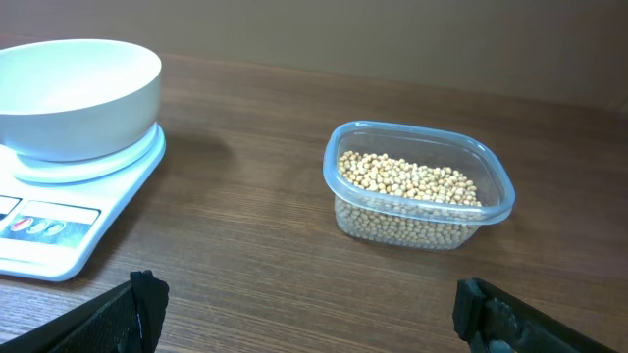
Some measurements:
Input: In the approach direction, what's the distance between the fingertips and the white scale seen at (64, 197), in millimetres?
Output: Roughly 176 millimetres
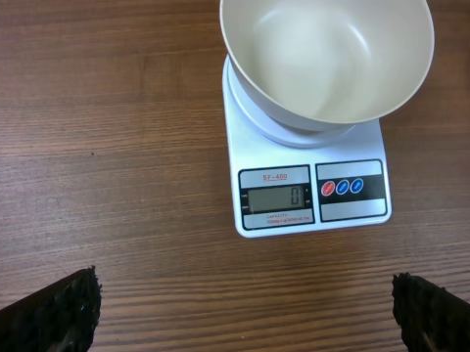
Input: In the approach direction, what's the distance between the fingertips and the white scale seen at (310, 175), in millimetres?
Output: Roughly 198 millimetres
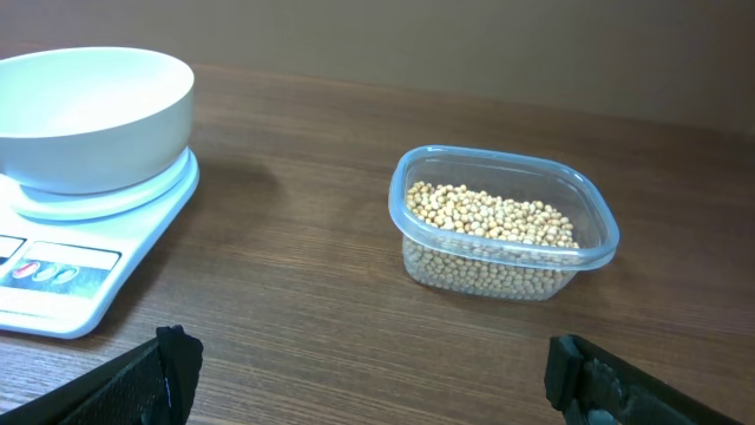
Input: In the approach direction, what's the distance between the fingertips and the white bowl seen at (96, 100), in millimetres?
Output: Roughly 300 millimetres
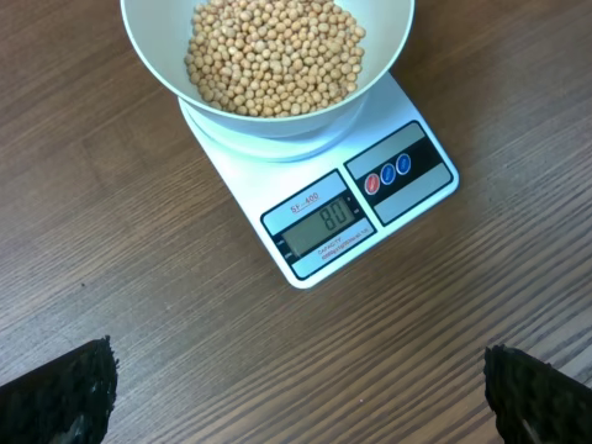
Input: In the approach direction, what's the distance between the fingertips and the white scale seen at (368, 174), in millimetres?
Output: Roughly 210 millimetres
